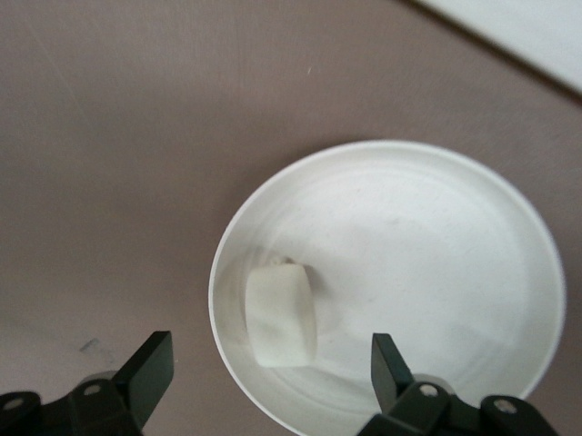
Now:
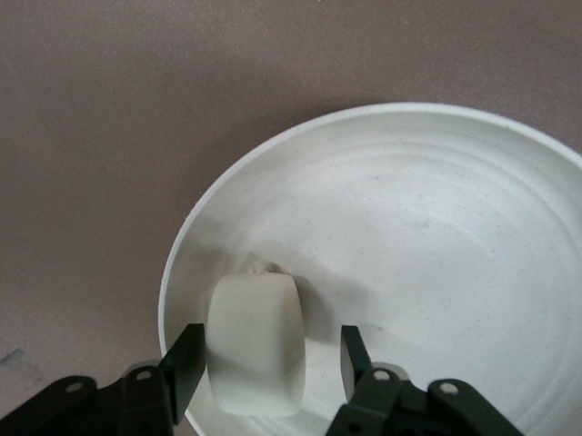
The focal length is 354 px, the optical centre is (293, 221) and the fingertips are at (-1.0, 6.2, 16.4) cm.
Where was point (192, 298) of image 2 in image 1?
[231, 285]
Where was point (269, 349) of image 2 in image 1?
[290, 316]
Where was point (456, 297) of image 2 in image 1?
[423, 273]
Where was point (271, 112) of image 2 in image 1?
[280, 148]
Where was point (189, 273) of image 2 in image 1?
[229, 268]
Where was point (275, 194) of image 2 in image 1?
[286, 207]
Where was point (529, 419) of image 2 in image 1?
[486, 361]
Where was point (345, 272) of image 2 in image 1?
[340, 259]
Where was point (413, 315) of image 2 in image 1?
[393, 288]
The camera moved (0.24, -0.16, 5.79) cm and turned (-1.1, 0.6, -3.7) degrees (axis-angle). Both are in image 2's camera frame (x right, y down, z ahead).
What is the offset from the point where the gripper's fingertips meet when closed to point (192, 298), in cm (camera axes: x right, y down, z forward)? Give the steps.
Same point in image 1: (231, 285)
Lens distortion: small
Without the rotation = (231, 285) rotated by (1.1, -0.6, 3.7) degrees = (224, 274)
Disparity in x = 224 - 192 = 32 px
Pixels from centre = 224 - 293 = -69 px
Depth = (focal length · move right - pixels from centre · move ahead) / disparity = (354 · 0.24 - (-69) · 5.79) / 32 = (84.96 - (-399.51)) / 32 = 484.47 / 32 = 15.1 cm
Right of the camera = (x - centre x) · depth / focal length = (192 - 293) · 15.1 / 354 = -4.3 cm
Down from the camera = (y - centre y) · depth / focal length = (298 - 221) · 15.1 / 354 = 3.3 cm
Offset = (right, down, depth) - fingertips = (-4.3, 3.3, 15.1) - (-1.0, 6.2, 16.4) = (-3.3, -2.9, -1.3) cm
Between the fingers? no
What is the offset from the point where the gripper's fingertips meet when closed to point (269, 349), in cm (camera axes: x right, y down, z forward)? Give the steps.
Same point in image 1: (290, 316)
Lens distortion: small
Without the rotation = (290, 316) rotated by (1.1, -0.6, 3.7) degrees = (280, 308)
Disparity in y = 308 - 349 = -41 px
Pixels from centre = 308 - 221 = 87 px
Depth = (focal length · move down - pixels from centre · move ahead) / disparity = (354 · (-0.16) - 87 · 5.79) / (-41) = (-56.64 - 503.73) / (-41) = -560.37 / (-41) = 13.7 cm
Right of the camera = (x - centre x) · depth / focal length = (269 - 293) · 13.7 / 354 = -0.9 cm
Down from the camera = (y - centre y) · depth / focal length = (349 - 221) · 13.7 / 354 = 5.0 cm
Offset = (right, down, depth) - fingertips = (-0.9, 5.0, 13.7) - (-1.0, 6.2, 16.4) = (0.1, -1.2, -2.7) cm
Between the fingers? maybe
